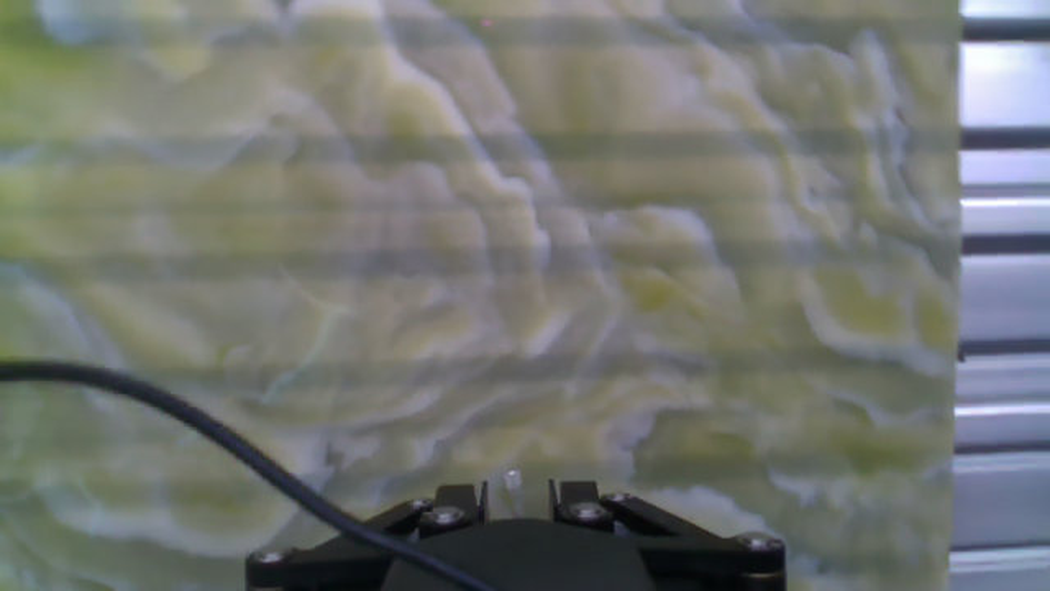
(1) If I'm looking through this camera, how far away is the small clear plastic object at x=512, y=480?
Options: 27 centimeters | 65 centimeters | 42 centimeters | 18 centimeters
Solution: 27 centimeters
